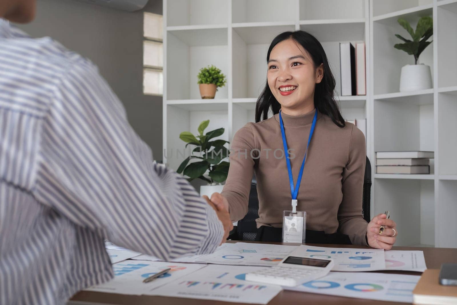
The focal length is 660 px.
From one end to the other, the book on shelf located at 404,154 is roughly 0.2 m.
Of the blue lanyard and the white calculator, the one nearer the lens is the white calculator.
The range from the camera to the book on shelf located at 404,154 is 2.7 m.
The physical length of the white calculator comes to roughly 0.2 m.
